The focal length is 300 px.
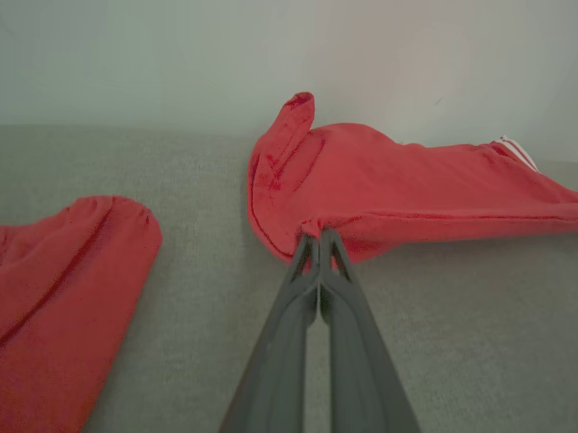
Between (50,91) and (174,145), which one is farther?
(50,91)

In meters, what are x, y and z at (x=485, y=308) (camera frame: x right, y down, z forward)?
(0.136, 0.064, 0.192)

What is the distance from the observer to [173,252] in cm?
18.5

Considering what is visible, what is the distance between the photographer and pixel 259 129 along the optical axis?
1.463 feet

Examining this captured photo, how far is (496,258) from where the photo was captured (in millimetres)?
229

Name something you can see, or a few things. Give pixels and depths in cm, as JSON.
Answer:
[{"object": "wall", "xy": [111, 55], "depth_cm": 34.0}]

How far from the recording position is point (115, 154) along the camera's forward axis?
25.0 centimetres

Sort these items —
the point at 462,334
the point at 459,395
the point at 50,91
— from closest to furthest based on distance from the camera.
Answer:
the point at 459,395 → the point at 462,334 → the point at 50,91

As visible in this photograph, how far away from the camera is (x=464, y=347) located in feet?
0.56

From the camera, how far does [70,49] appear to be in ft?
1.08

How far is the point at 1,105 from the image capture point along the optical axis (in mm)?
363

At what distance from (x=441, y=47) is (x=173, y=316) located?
0.46 metres

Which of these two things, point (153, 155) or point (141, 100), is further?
point (141, 100)

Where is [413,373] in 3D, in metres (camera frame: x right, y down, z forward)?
(0.068, 0.086, 0.157)

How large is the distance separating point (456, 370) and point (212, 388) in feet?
0.43

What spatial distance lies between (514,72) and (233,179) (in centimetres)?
50.0

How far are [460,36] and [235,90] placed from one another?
12.80 inches

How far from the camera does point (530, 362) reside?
171 millimetres
